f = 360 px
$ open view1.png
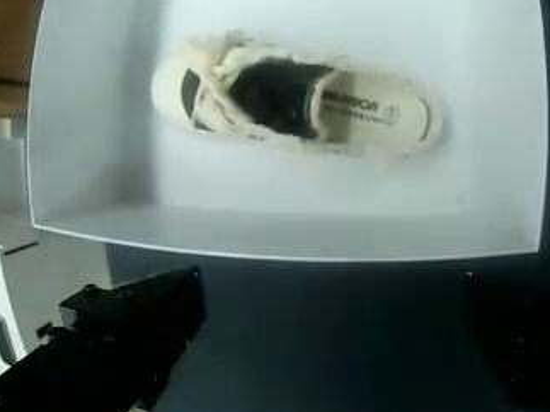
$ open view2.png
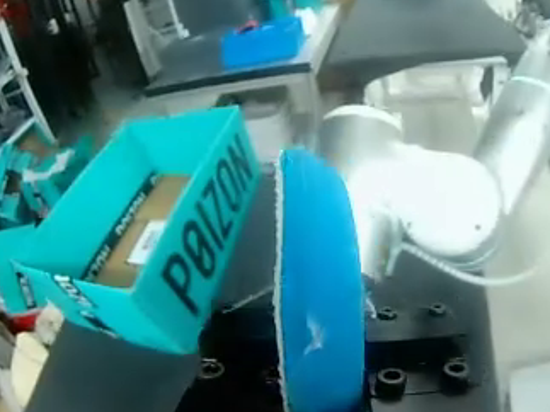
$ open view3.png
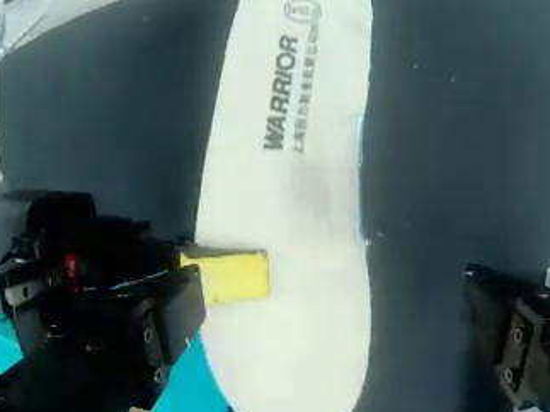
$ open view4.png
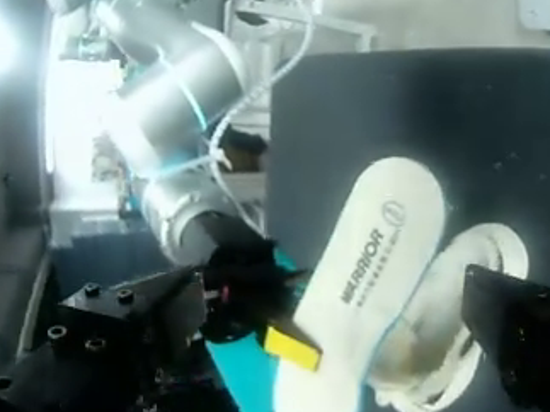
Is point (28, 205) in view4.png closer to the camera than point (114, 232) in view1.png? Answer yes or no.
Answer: No.
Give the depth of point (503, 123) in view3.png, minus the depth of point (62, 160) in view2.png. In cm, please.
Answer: -124.1
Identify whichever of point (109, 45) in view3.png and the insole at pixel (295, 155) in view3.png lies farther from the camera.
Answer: point (109, 45) in view3.png
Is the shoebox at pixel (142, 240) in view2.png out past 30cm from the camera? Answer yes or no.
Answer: Yes.
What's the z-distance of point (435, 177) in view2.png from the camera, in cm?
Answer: 33.9
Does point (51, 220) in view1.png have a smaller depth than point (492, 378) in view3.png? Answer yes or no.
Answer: Yes.
